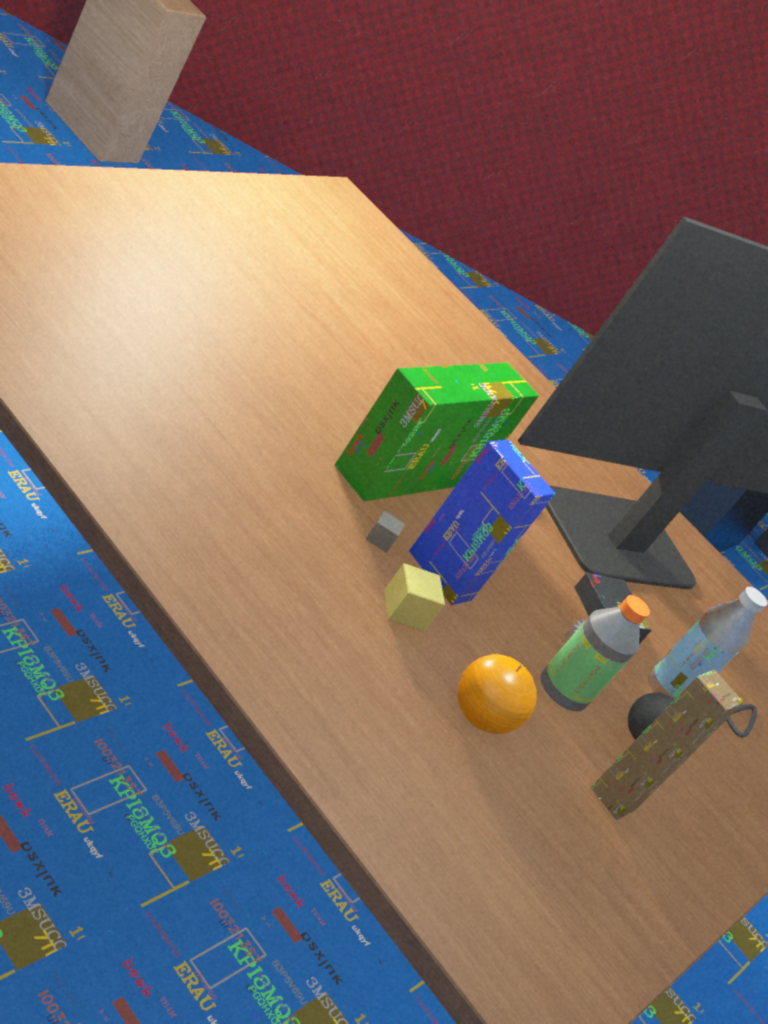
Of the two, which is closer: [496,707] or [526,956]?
[526,956]

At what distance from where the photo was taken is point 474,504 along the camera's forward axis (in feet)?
5.07

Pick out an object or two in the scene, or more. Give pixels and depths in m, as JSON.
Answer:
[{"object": "box", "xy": [432, 427], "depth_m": 1.609}, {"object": "monitor", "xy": [665, 402], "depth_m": 1.704}]

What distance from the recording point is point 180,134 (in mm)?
3997

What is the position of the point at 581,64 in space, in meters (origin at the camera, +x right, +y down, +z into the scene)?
(0.577, -1.307, 3.969)

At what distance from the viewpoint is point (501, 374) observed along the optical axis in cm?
171.4

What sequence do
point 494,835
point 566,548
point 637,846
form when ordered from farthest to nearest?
1. point 566,548
2. point 637,846
3. point 494,835

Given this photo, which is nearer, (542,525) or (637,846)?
(637,846)

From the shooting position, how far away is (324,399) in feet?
5.82

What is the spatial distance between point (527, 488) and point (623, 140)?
2873 millimetres

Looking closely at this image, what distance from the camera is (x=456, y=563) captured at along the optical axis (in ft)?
5.16

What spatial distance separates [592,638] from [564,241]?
9.769 ft

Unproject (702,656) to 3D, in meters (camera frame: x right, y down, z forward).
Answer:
(0.379, 0.172, 1.618)

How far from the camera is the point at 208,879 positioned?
6.921 feet

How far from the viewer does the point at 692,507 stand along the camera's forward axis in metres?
3.50

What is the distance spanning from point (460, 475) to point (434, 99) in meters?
2.59

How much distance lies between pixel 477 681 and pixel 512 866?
19.3cm

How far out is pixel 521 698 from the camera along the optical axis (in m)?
1.41
